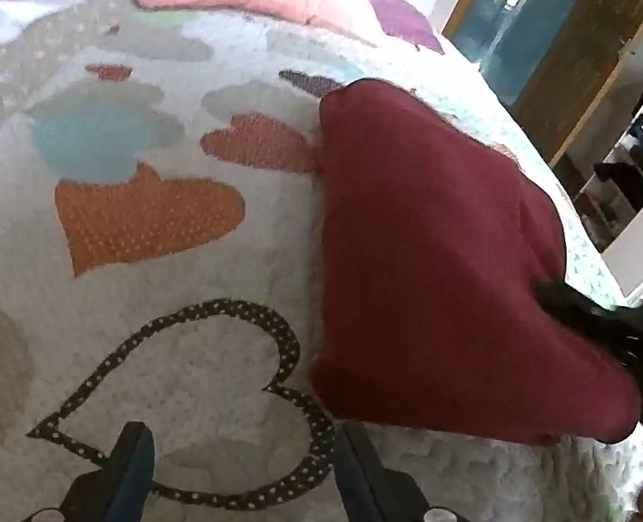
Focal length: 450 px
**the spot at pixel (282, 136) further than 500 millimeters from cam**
No.

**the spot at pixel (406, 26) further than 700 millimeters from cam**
Yes.

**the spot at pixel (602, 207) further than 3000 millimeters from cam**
No.

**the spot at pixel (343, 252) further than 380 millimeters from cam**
No.

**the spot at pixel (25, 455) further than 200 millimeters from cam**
No.

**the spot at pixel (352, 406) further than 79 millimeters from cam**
Yes.

